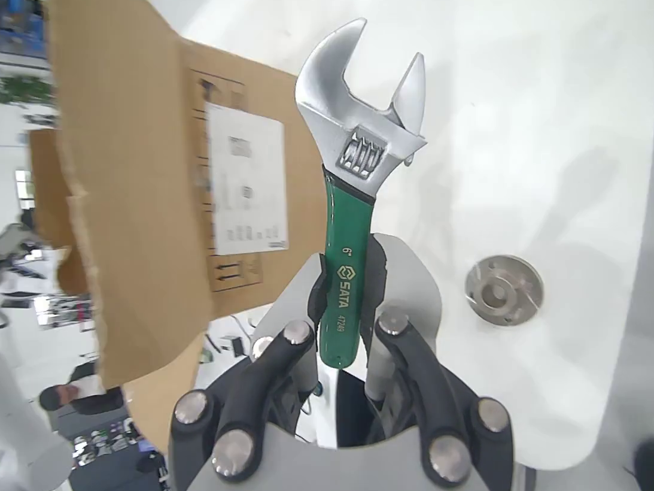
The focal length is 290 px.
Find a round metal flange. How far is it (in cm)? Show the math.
Location: (502, 290)
Edge pixels: (465, 290), (543, 290)
Apparent size = 543 − 465 = 78 px
Actual size ≈ 5.8 cm
Distance from the camera = focal length × actual size ÷ apparent size = 290 × 5.8 ÷ 78 = 21.6 cm
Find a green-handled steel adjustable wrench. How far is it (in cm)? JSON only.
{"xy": [360, 132], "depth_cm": 10.4}
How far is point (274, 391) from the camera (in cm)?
7.6
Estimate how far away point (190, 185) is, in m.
0.230
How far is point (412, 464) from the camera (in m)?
0.057
